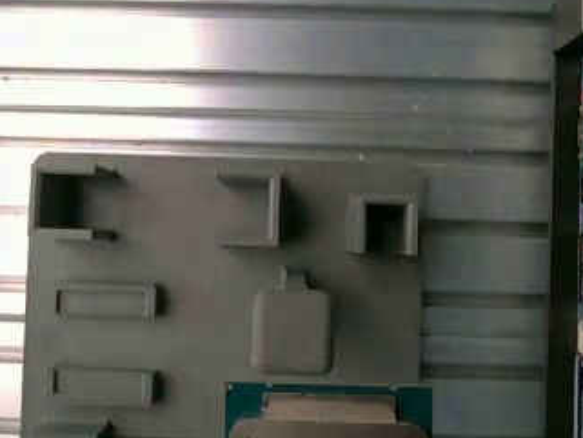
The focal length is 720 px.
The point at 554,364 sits 38.5 centimeters from the camera.
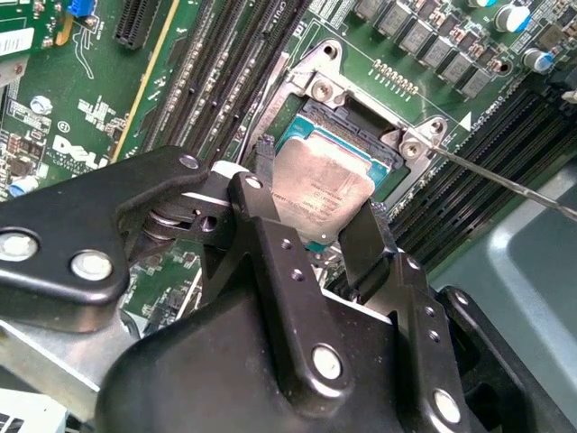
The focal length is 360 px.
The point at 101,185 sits 7.8 centimeters from the camera.
